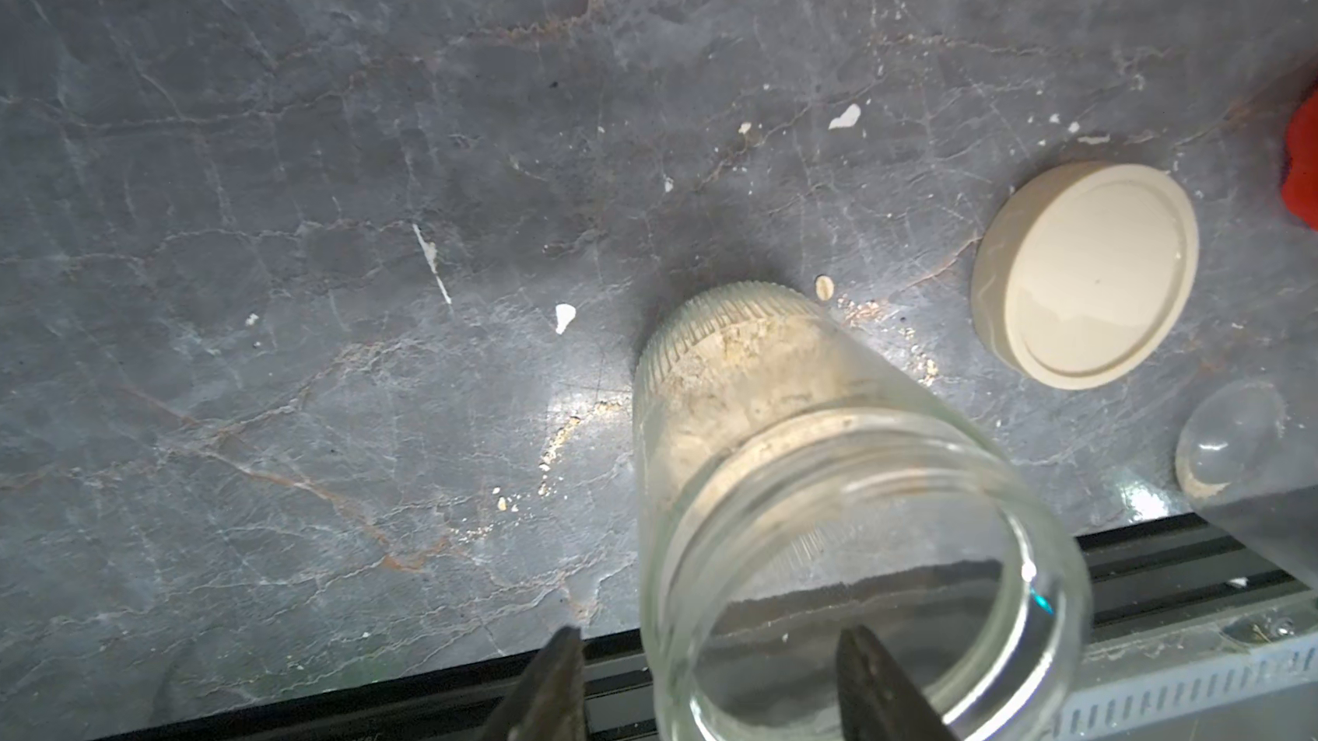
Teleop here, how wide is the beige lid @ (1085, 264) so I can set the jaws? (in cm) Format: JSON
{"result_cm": 8.2}
